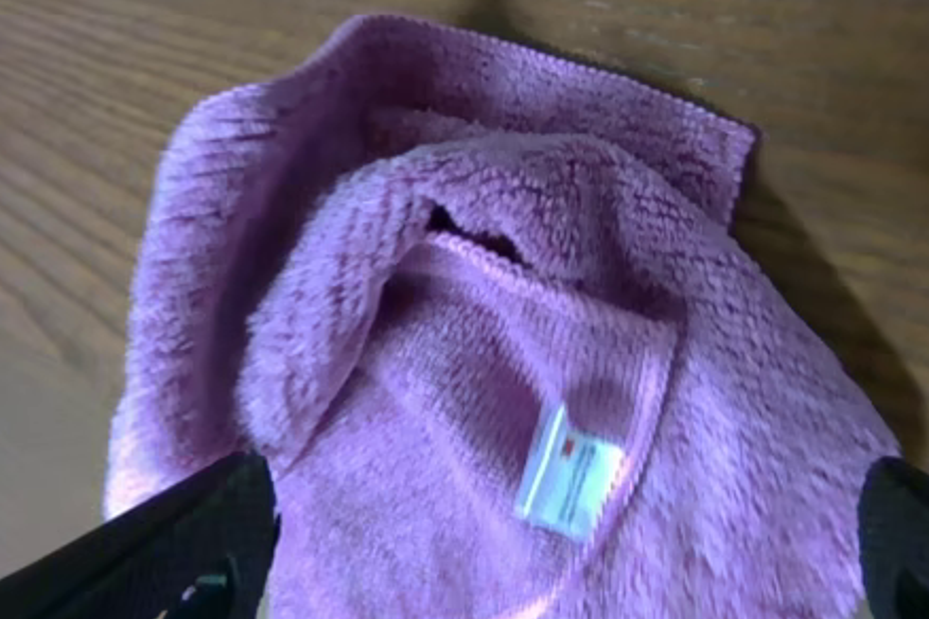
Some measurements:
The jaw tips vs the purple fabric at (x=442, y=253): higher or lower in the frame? lower
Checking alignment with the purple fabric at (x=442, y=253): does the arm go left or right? left
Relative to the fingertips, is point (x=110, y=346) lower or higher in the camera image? higher
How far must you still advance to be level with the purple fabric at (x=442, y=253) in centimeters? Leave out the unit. 6
